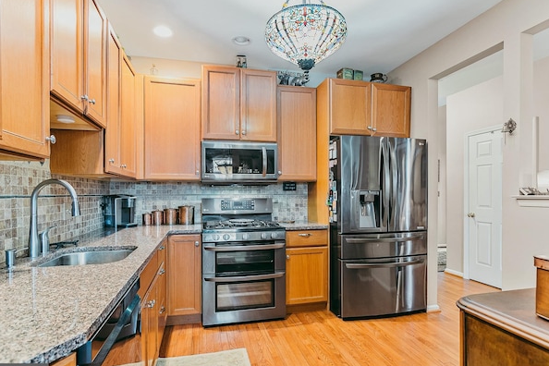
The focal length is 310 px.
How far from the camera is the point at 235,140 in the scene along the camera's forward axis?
10.8ft

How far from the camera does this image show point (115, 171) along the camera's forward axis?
2235 millimetres

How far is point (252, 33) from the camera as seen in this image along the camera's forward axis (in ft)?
9.66

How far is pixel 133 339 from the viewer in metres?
1.35

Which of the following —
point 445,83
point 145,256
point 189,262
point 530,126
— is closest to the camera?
point 145,256

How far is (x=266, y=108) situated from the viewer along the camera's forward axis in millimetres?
3363

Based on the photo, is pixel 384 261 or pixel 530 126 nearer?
pixel 530 126

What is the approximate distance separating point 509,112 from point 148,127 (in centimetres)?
314

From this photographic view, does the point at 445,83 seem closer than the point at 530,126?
No

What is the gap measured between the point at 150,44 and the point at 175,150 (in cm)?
107

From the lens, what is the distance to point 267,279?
3.00m

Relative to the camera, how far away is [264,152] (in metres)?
3.32

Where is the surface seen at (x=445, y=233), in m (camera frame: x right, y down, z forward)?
(2.99, 0.88, 5.40)

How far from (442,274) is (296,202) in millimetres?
2752

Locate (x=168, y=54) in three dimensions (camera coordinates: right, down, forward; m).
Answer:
(-1.13, -1.37, 3.41)

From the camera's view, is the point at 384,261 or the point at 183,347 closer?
the point at 183,347

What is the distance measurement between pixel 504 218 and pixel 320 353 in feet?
5.66

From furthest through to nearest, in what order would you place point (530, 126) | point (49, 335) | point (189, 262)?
1. point (189, 262)
2. point (530, 126)
3. point (49, 335)

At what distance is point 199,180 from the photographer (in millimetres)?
3314

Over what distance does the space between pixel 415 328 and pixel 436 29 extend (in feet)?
8.95

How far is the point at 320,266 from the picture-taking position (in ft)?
10.5

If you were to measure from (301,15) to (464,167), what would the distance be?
13.0ft

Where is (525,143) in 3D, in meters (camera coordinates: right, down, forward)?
(1.77, -0.28, 2.18)
